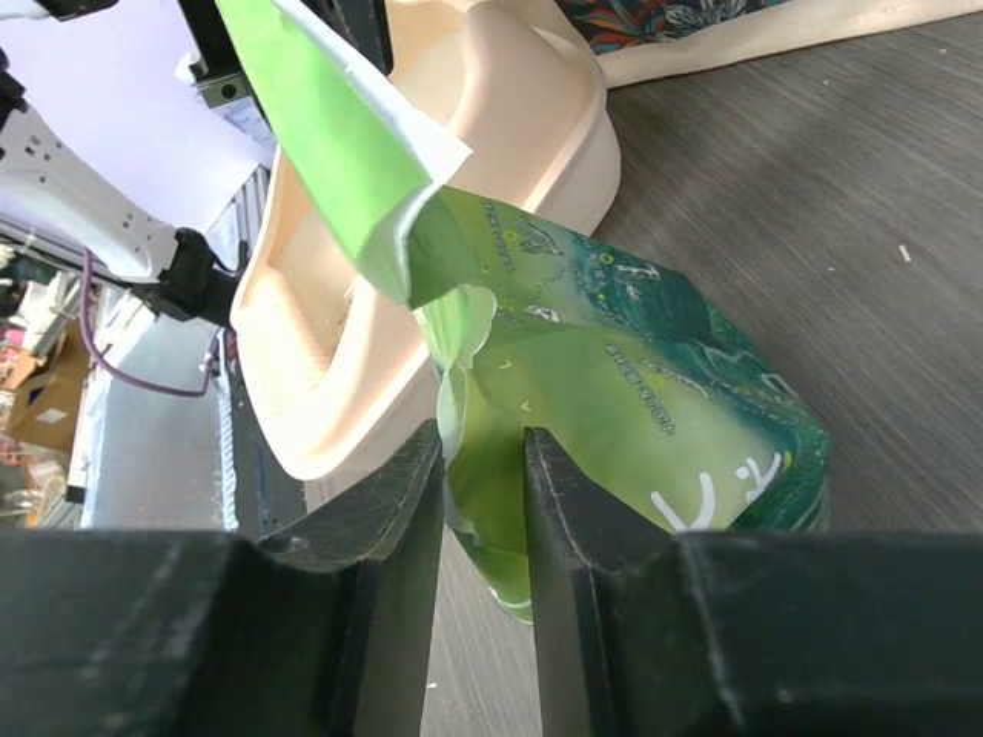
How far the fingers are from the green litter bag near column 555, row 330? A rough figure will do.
Estimated at 36 millimetres.
